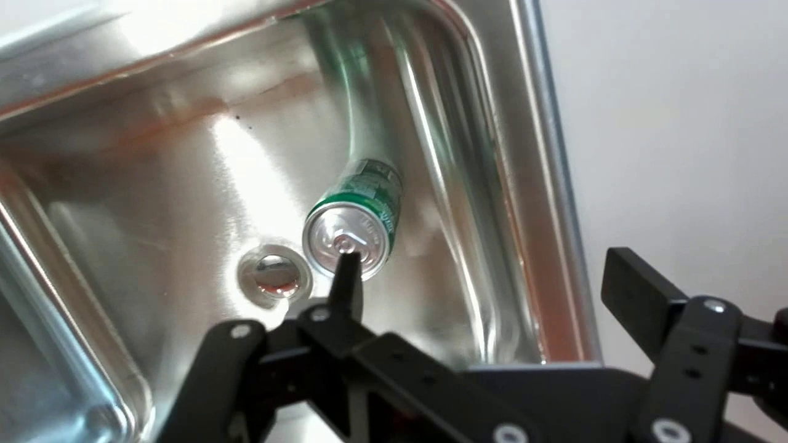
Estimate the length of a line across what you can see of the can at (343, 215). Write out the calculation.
Physical size ~ 5.1 cm
Opposite edges: (312, 208), (397, 228)
Size in pixels = sqrt((397 - 312)**2 + (228 - 208)**2) = 87 px
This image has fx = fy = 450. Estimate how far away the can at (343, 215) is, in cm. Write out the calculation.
Distance from the camera = focal length * physical size / size in pixels = 450 * 5.1 / 87 = 26.4 cm
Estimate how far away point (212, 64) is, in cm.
29.8
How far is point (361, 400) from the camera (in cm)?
9.7
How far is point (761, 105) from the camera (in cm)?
21.8
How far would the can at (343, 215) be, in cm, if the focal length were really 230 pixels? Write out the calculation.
Distance from the camera = focal length * physical size / size in pixels = 230 * 5.1 / 87 = 13.5 cm
